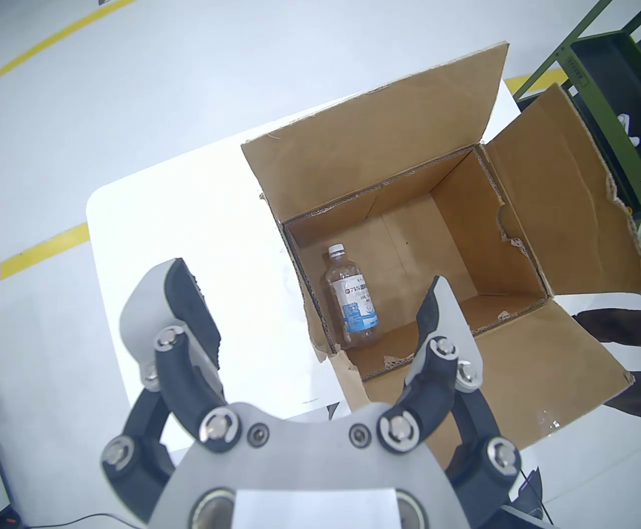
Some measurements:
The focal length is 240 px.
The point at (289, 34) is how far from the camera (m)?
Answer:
Close to 1.276 m.
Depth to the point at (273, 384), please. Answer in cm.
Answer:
Estimated at 46.1 cm.
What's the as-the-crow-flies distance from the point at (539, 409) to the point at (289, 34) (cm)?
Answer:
My estimate is 183.6 cm.
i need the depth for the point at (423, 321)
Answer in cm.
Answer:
The camera is 10.8 cm from the point at (423, 321).
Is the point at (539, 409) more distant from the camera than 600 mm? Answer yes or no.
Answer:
No
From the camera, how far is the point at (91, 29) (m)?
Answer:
Depth: 1.337 m.
